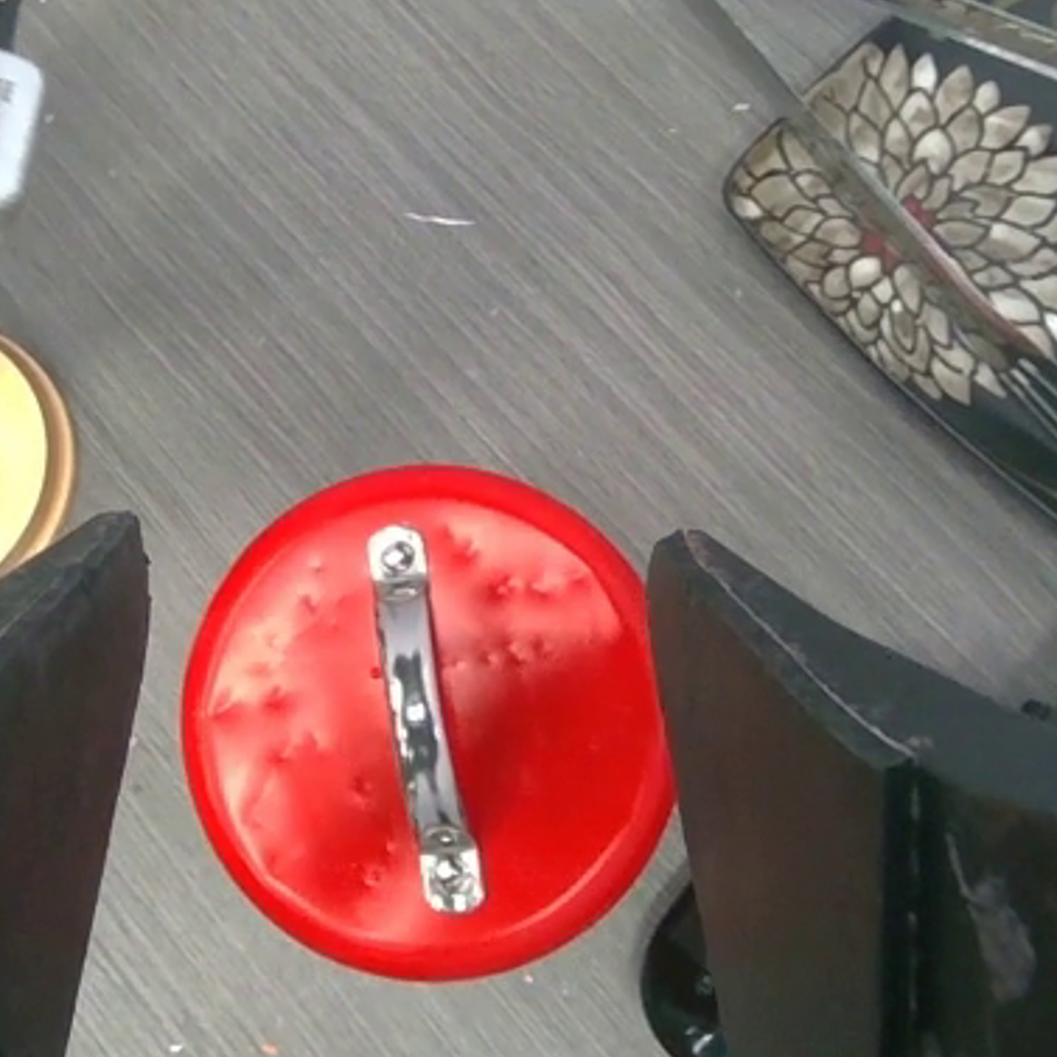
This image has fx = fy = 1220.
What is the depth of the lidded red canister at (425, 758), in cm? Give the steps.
Real size ≈ 10.4 cm
Edge pixels: (382, 469), (459, 976)
Size in the image = √((459 − 382)² + (976 − 469)²) = 513 px
Depth = focal length × real size / size in the image = 1220 × 10.4 / 513 = 24.7 cm
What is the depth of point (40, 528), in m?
0.426
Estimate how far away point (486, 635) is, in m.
0.251
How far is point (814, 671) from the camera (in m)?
0.095
